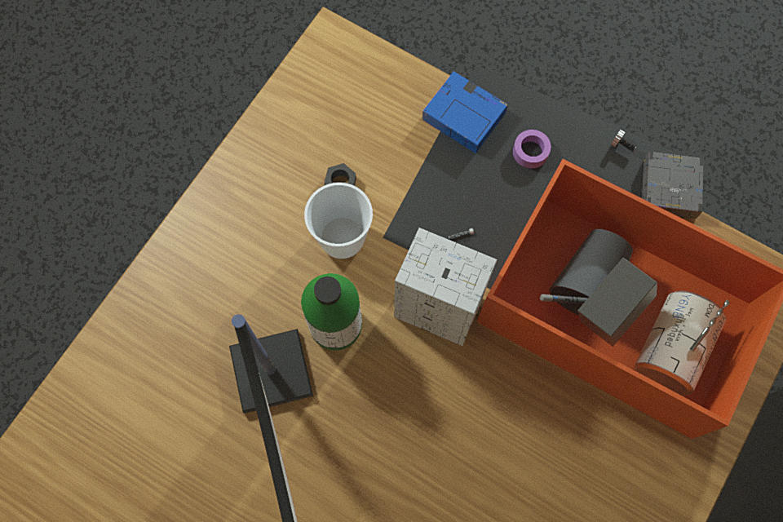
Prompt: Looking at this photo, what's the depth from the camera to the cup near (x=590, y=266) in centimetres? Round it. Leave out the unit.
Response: 106

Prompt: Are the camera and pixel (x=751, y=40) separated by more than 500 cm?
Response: no

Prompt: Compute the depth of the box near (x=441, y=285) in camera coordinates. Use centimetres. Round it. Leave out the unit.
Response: 97

